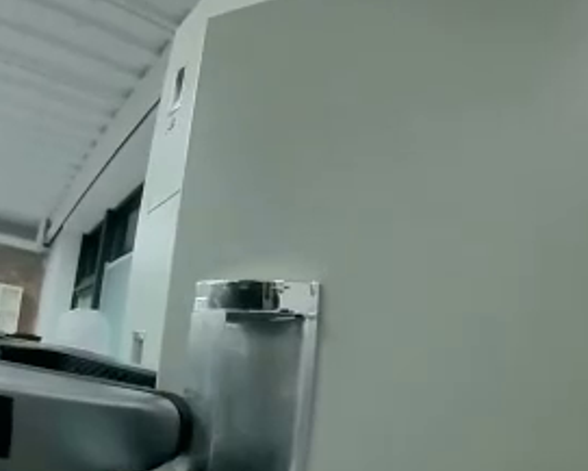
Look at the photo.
Input: Report the depth value at the latch plate at (252, 378). No need to be exact.
Output: 10 centimeters
Input: Estimate, in the real 3D scene, the distance from point (59, 90) to the latch plate at (252, 378). No need to be exact.
Output: 271 centimeters
Input: I'd like to know the distance between point (239, 417) and point (291, 391). No need to be exact.
Output: 2 centimeters
Input: What's the range from the camera to point (239, 417)? No need to be exact.
Output: 10 centimeters
